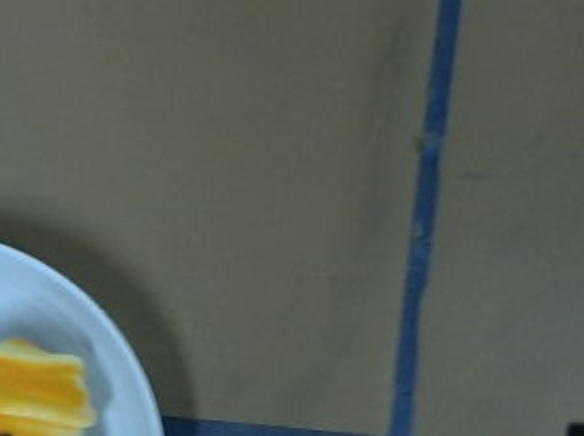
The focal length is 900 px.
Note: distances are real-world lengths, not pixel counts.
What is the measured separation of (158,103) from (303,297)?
10.3 cm

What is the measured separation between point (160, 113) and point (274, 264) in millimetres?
81

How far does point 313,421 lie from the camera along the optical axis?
39.8 cm

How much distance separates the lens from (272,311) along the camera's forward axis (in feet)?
1.28

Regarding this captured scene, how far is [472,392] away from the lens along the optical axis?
1.342 ft

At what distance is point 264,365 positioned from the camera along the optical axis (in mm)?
392

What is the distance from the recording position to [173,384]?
0.39 metres

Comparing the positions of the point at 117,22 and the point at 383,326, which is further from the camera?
the point at 383,326

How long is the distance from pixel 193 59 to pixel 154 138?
1.48 inches

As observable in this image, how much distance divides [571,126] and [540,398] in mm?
120

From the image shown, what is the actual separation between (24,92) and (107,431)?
5.66 inches

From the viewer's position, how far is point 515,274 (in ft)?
1.34

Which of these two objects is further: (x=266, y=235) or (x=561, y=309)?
(x=561, y=309)

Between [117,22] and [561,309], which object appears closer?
[117,22]

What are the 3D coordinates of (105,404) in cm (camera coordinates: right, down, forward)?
(-7.6, 7.6, 37.4)

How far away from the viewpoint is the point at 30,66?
0.36 m

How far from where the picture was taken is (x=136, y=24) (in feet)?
1.21

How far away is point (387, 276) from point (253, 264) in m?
0.06

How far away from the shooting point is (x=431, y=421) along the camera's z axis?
407 mm

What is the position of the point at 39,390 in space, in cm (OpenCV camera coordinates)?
(-9.4, 6.5, 34.0)

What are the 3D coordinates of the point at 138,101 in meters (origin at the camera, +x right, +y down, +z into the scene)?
(-0.064, -0.049, 0.373)
